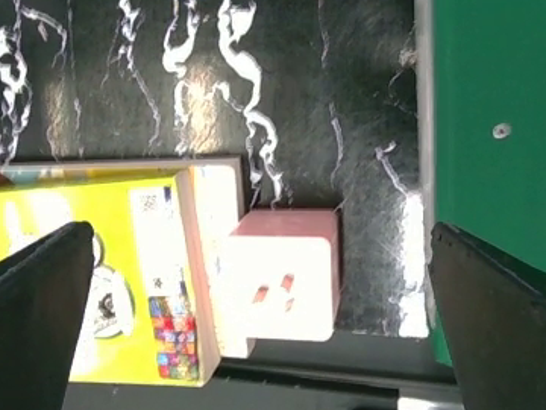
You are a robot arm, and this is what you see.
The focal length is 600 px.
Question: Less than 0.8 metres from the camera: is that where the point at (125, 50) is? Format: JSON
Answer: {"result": true}

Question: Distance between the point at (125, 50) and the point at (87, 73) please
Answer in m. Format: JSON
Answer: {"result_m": 0.033}

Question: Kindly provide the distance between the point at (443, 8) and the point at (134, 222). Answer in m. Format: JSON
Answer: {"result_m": 0.212}

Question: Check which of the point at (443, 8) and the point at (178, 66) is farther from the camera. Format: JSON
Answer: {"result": "point at (178, 66)"}

